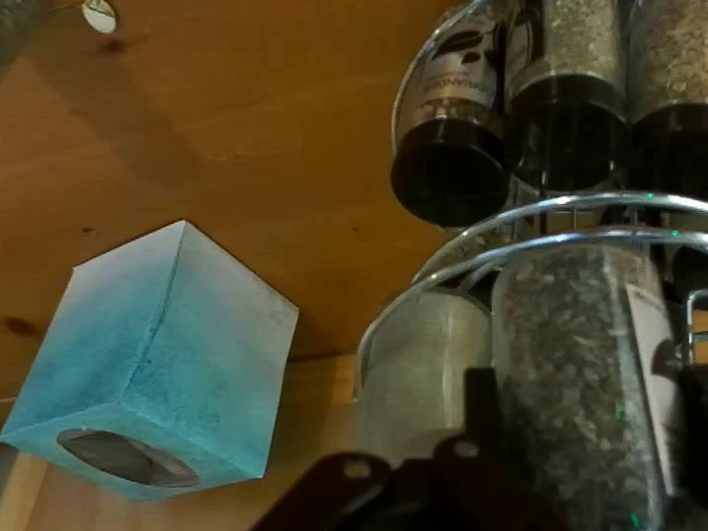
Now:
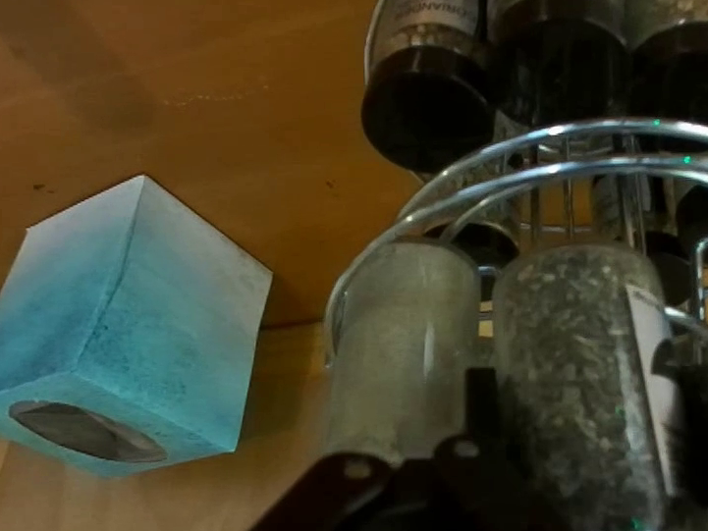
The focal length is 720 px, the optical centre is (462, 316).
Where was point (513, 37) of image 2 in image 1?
[526, 115]
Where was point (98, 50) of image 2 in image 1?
[151, 111]
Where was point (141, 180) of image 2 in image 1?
[182, 225]
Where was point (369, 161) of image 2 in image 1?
[393, 209]
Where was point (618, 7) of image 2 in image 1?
[619, 89]
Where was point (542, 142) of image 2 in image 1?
[551, 208]
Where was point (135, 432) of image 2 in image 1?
[171, 458]
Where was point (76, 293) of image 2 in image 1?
[121, 329]
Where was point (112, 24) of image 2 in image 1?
[164, 89]
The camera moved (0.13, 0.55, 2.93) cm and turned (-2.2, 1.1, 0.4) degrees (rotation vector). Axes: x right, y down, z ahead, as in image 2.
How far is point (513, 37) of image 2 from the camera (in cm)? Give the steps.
In image 1: (526, 115)
Lens distortion: small
Without the rotation = (526, 115) rotated by (2.2, -1.1, -0.4) degrees = (511, 85)
Disparity in y = 85 - 37 = 48 px
Pixels from centre = 85 - 316 = -231 px
Depth = (focal length × move down - pixels from centre × move ahead) / disparity = (720 × 0.55 - (-231) × 2.93) / 48 = (396 - (-676.83)) / 48 = 1072.83 / 48 = 22.4 cm
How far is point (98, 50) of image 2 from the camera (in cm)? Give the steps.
In image 1: (151, 111)
Lens distortion: small
Without the rotation = (151, 111) rotated by (2.2, -1.1, -0.4) degrees = (129, 81)
Disparity in x = 129 - 98 = 31 px
Pixels from centre = 129 - 462 = -333 px
Depth = (focal length × move right - pixels from centre × move ahead) / disparity = (720 × 0.13 - (-333) × 2.93) / 31 = (93.6 - (-975.69)) / 31 = 1069.29 / 31 = 34.5 cm
